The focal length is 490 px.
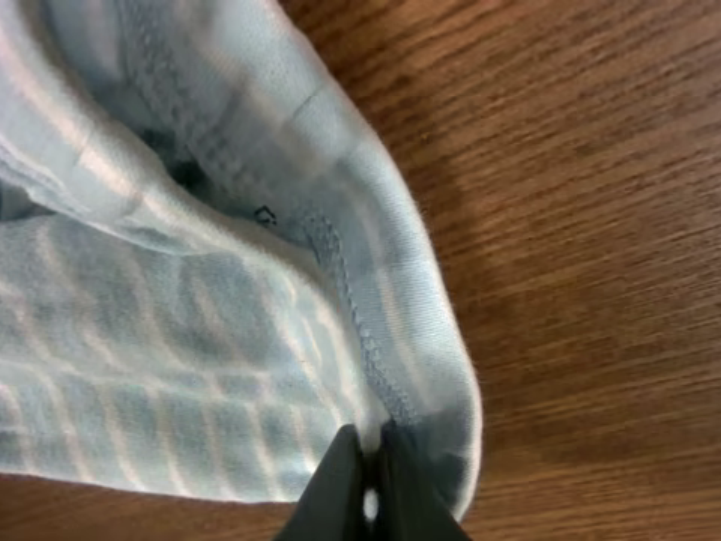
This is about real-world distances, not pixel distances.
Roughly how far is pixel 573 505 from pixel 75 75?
0.458 ft

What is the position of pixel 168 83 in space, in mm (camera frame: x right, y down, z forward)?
(-36, -35, 92)

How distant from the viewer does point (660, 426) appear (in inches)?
3.82

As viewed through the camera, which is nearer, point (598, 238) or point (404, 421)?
point (598, 238)

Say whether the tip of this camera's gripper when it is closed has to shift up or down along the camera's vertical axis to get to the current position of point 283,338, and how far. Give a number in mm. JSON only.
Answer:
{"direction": "up", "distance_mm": 19}

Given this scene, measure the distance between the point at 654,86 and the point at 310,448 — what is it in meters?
0.10

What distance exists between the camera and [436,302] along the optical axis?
3.76 inches

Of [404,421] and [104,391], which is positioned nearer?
[404,421]

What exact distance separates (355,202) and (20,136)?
69 mm

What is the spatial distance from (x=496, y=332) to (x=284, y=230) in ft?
0.16

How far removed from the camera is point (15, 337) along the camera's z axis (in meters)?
0.12

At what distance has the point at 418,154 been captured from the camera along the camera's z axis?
0.277ft

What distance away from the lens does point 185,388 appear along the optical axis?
4.79 inches

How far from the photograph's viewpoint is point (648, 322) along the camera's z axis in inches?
3.47

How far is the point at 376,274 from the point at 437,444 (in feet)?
0.14

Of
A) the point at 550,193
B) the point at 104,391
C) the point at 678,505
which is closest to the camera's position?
the point at 550,193

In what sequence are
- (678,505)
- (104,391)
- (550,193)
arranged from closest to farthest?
(550,193), (678,505), (104,391)

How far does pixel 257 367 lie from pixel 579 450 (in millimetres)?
74

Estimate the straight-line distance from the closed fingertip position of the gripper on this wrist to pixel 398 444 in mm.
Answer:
15

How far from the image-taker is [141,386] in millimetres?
125

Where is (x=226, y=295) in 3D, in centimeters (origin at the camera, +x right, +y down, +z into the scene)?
(-2.9, 0.5, 10.8)

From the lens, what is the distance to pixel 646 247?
8.2cm

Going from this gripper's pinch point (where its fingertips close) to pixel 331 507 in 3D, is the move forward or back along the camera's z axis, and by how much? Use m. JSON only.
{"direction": "back", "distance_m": 0.033}

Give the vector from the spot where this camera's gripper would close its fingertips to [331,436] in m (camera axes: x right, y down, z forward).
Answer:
(-0.011, 0.005, 0.022)

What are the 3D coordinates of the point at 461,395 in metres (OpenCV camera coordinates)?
(0.022, 0.027, 0.102)

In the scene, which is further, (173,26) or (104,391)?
(104,391)

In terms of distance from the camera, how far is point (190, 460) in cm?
12.8
